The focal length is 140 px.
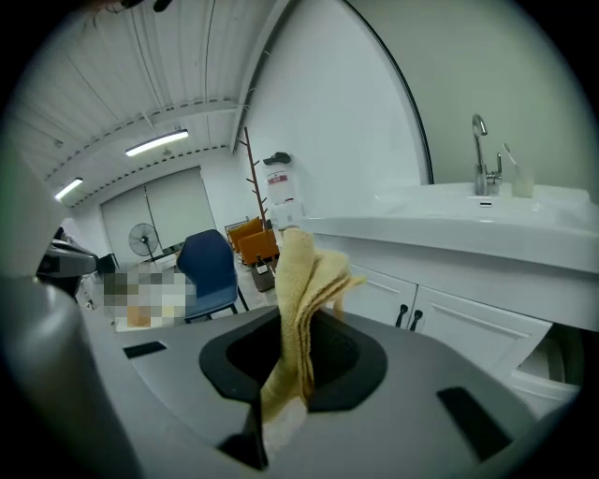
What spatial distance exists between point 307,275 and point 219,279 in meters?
1.164

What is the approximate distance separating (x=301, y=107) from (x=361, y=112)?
61.8cm

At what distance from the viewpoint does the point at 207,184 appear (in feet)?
10.875

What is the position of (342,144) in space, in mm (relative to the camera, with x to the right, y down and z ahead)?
(266, -588, 794)

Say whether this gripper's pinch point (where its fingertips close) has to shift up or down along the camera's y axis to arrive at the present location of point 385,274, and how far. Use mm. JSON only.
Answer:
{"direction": "down", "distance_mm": 40}

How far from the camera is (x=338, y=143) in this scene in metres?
0.814

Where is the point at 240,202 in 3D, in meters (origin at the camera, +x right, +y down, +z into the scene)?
(-1.717, -0.965, 3.792)

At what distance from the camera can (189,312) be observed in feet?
2.207

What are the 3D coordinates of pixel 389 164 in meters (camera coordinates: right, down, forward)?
(0.452, -0.366, 0.601)

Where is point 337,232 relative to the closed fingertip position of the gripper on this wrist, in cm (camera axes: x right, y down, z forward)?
(10.1, -6.3, 24.7)

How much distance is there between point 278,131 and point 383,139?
4.037ft

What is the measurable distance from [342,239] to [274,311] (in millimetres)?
338

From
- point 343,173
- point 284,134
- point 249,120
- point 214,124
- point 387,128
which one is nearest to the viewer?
point 387,128

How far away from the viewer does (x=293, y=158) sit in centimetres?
129.5

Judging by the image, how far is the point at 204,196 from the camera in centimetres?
333.8

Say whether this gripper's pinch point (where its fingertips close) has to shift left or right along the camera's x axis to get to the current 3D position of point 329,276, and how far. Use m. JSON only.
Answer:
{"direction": "right", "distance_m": 0.027}

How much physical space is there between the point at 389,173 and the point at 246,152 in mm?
2884

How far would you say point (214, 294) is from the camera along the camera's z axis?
0.830 metres

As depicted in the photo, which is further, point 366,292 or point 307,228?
point 307,228

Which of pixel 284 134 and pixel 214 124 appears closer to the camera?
pixel 284 134

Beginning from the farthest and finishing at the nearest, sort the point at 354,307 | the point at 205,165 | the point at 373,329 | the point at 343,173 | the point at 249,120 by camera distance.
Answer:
the point at 205,165 → the point at 249,120 → the point at 343,173 → the point at 354,307 → the point at 373,329

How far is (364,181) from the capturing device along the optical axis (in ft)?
2.502

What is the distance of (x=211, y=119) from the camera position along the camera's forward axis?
2053 mm

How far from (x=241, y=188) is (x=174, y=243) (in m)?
2.385

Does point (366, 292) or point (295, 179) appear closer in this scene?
point (366, 292)

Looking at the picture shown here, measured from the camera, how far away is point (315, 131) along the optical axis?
3.045ft

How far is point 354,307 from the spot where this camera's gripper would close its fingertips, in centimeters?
44.0
